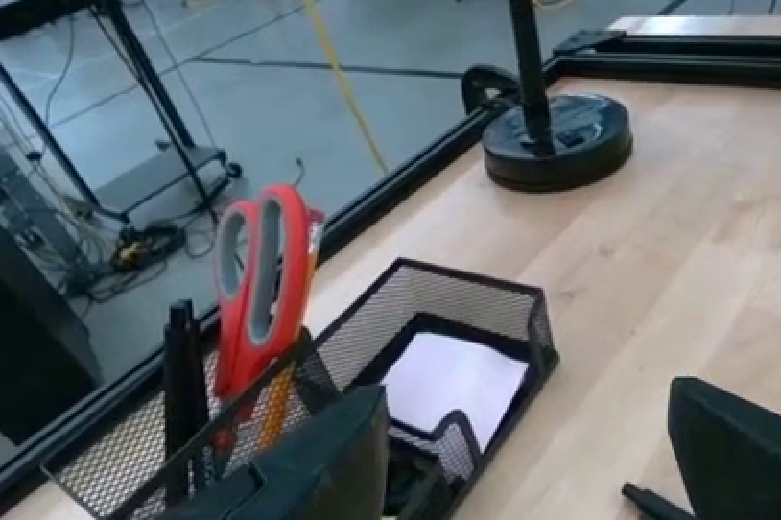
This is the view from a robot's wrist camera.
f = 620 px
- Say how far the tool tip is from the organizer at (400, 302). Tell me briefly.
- Around 28.5 centimetres to the organizer at (400, 302).
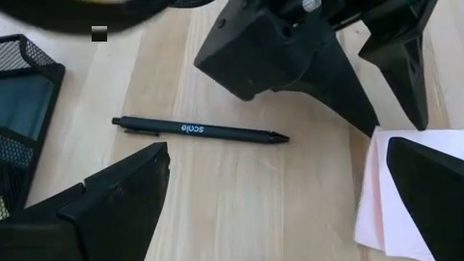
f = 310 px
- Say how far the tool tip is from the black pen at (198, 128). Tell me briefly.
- Around 14.1 centimetres to the black pen at (198, 128).
